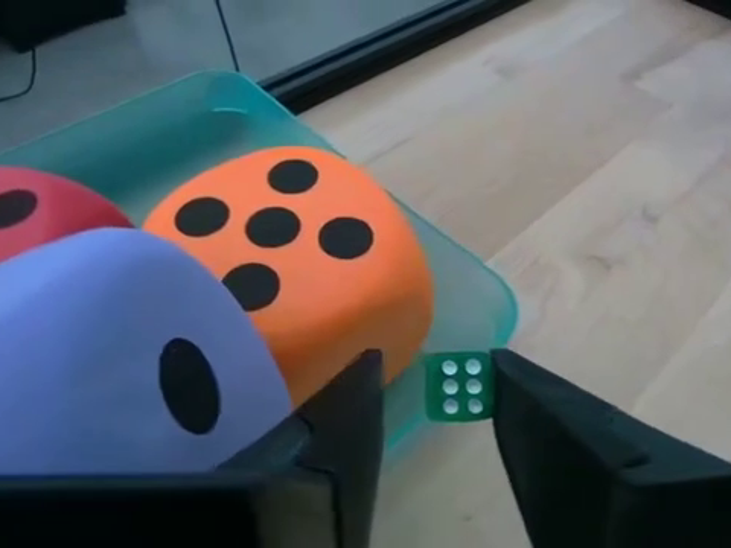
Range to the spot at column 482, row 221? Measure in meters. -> 0.270m
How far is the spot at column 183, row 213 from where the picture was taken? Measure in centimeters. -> 15.8cm
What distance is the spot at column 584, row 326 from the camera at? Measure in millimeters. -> 231mm
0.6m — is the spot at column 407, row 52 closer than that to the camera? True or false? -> true
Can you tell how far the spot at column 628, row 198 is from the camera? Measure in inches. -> 11.1in
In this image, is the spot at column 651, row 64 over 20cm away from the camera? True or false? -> true
